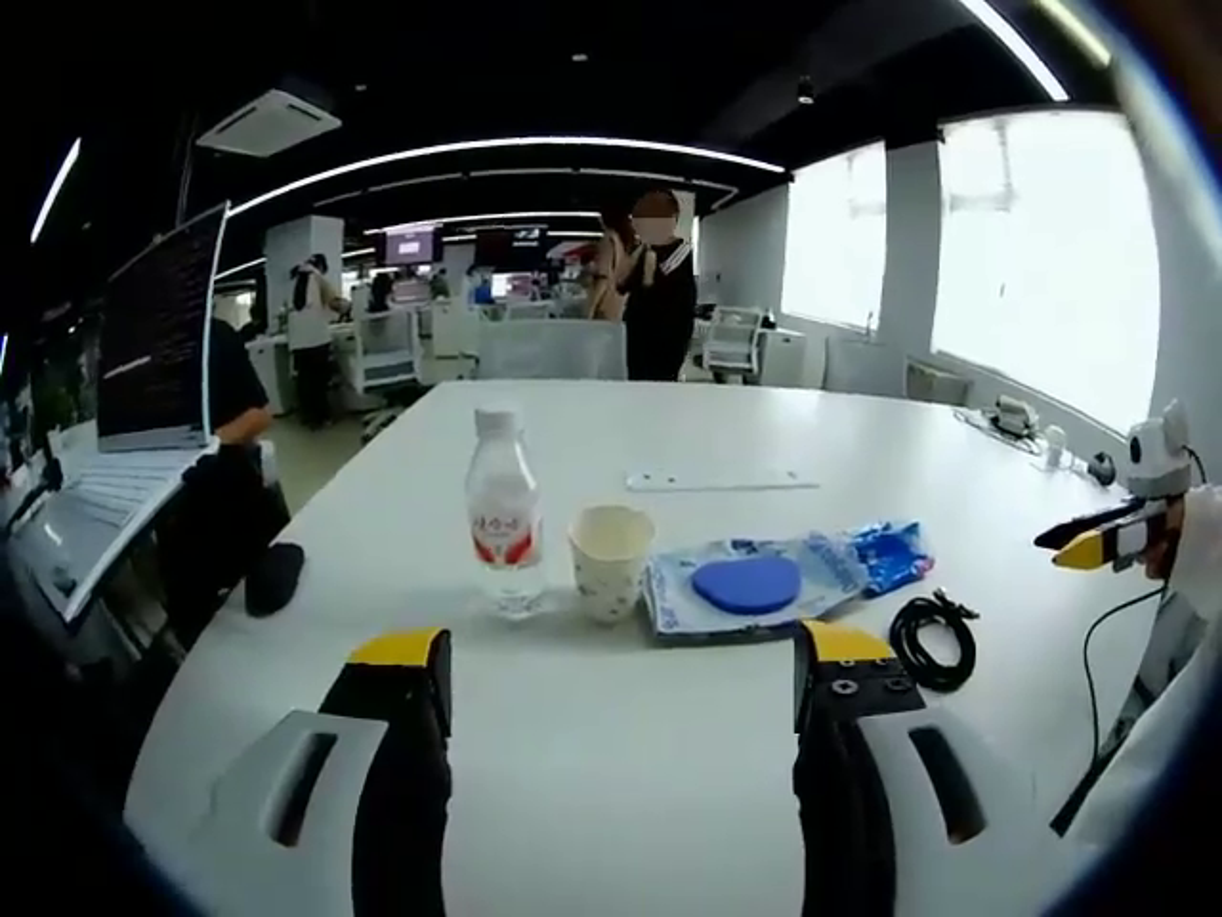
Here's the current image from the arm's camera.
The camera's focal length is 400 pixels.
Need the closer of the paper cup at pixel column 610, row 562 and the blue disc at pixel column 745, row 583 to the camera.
The paper cup
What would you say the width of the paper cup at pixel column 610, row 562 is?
5 cm
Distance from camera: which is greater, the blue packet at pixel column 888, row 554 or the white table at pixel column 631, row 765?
The blue packet
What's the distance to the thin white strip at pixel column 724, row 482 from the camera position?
57 cm
